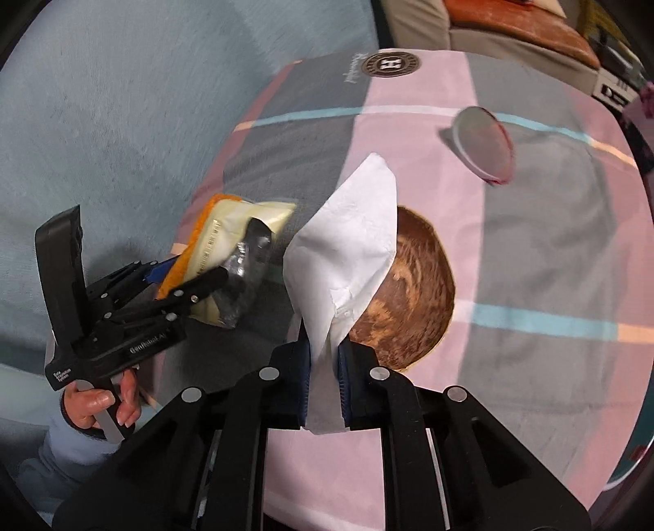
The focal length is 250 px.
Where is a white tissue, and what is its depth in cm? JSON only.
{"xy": [339, 259], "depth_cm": 11.4}
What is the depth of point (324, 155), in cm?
24.0
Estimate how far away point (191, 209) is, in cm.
29.5
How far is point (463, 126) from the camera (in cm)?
17.0
